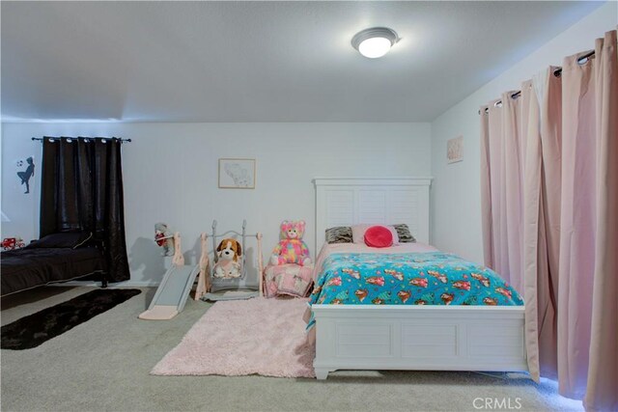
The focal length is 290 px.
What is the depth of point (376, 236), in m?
3.234
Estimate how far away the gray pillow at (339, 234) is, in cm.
355.7
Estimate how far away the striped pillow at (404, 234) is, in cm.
355.5
